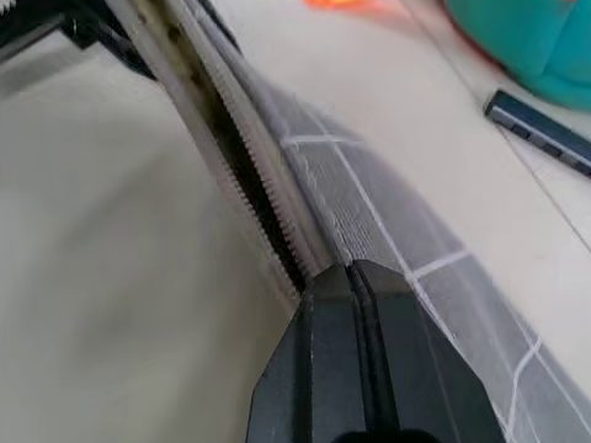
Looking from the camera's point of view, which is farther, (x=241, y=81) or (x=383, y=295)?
(x=241, y=81)

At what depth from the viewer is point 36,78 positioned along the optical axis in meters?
0.229

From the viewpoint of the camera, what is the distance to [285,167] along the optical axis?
103 millimetres

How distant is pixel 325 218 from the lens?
0.331 feet

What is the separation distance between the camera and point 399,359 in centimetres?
6.3

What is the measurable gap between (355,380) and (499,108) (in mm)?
276

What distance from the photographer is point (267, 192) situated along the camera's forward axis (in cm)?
10.5

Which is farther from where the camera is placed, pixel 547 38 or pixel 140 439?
pixel 547 38

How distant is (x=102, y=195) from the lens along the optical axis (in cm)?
20.2

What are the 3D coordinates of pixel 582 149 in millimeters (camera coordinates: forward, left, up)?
(293, -180, 45)

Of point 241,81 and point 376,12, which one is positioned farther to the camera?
point 376,12

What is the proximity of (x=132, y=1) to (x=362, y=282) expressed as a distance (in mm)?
85

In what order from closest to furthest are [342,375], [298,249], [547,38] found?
[342,375]
[298,249]
[547,38]

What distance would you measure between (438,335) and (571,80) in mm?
325

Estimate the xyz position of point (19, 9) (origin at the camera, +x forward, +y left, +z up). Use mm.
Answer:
(175, 95, 73)

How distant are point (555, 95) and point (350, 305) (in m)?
0.323

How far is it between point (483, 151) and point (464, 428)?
0.256 m

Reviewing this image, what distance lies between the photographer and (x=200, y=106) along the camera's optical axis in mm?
114

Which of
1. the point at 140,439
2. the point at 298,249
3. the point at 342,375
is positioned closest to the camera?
the point at 342,375

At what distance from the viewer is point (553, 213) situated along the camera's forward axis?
264 mm

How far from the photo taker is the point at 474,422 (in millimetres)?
57

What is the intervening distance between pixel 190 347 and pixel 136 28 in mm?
102

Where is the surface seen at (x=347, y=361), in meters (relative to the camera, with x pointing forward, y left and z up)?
(0.064, -0.007, -0.019)
